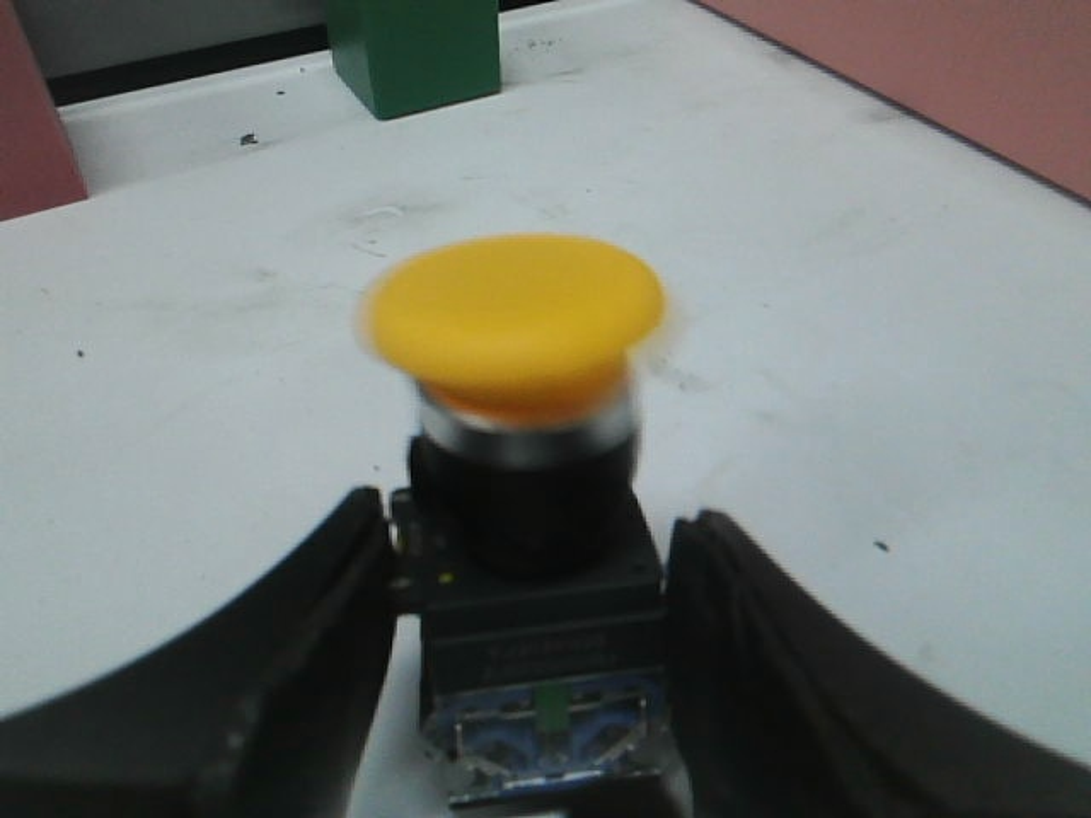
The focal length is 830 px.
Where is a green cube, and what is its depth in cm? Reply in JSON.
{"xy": [406, 55], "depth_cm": 28.1}
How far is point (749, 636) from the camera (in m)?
0.09
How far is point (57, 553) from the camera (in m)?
0.16
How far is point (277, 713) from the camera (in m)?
0.07
